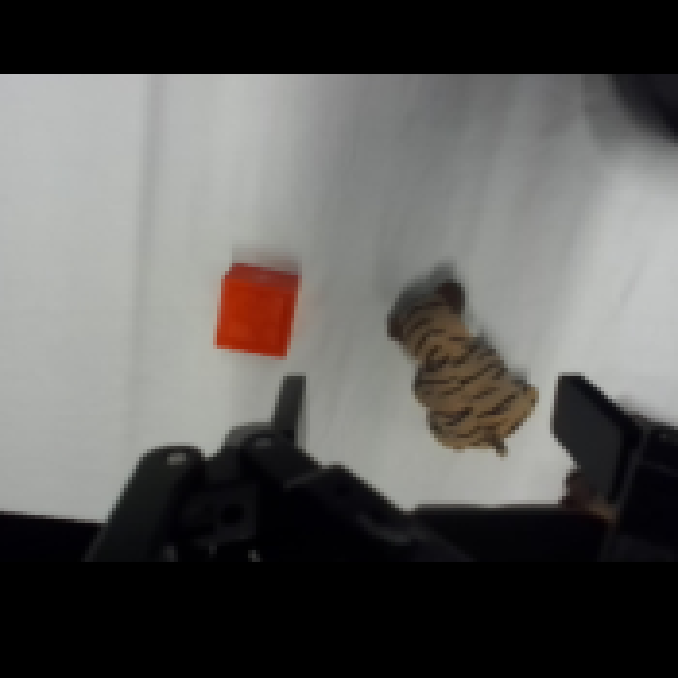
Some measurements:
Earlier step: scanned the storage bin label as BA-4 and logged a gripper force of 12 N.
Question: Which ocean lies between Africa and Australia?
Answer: The Indian Ocean lies between Africa and Australia.

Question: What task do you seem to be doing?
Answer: I seem to be reaching with an open gripper toward objects on a white surface, probably to pick one up.

Question: The point at (532, 218) is how far from the camera?
Answer: ~37.5 cm

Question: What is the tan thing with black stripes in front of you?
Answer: It looks like a toy animal with tiger-like stripes.

Question: Estimate how far from the lens the point at (377, 226) is.
Answer: ~37.8 cm

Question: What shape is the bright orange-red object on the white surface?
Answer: Roughly a cube

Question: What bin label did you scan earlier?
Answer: The bin label I scanned was BA-4.

Question: Report the depth value at the striped toy at pixel (459, 369).
Answer: ~35.3 cm

